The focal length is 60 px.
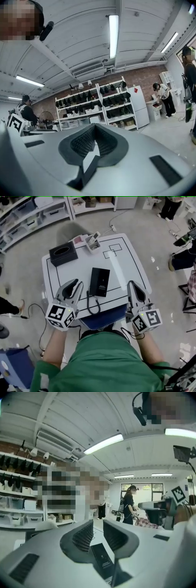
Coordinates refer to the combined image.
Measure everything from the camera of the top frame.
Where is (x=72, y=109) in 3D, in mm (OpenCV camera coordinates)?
(-1120, 514, 2352)

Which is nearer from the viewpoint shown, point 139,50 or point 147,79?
point 139,50

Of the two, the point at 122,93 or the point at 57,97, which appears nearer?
the point at 122,93

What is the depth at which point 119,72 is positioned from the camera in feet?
9.185

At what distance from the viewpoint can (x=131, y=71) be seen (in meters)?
2.702

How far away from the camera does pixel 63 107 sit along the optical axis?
2.492m

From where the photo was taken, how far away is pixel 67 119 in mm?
2395

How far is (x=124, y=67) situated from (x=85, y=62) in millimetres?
1722

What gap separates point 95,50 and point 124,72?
1879 millimetres

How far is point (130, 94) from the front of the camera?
1858mm

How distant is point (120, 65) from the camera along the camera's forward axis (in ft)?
9.005

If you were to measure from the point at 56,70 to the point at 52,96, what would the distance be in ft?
7.134

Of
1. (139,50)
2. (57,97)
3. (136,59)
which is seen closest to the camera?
(139,50)

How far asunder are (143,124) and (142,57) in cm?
319.3

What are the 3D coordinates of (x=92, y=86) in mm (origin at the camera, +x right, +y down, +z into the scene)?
(-267, -610, 2959)

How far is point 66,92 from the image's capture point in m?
3.145

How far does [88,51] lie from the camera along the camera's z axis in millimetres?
1580

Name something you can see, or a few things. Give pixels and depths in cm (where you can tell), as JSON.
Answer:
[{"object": "brick wall", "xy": [146, 76], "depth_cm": 254.0}, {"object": "white fridge", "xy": [140, 105], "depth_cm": 187.6}, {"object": "white ribbed ceiling", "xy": [79, 42]}]
